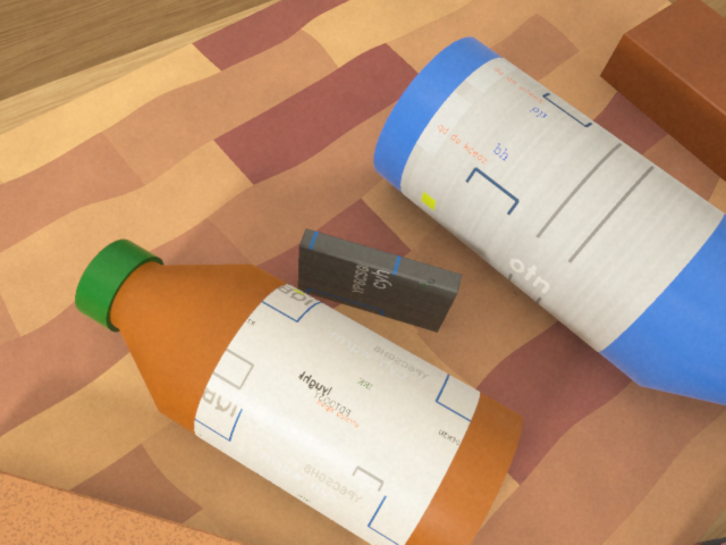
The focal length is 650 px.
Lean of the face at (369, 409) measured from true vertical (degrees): 84
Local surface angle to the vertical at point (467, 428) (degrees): 74
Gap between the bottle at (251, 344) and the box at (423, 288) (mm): 14
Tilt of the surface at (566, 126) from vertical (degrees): 83
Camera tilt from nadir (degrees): 28
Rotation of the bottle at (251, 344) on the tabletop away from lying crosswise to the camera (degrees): 29
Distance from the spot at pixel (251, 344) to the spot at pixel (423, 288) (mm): 71
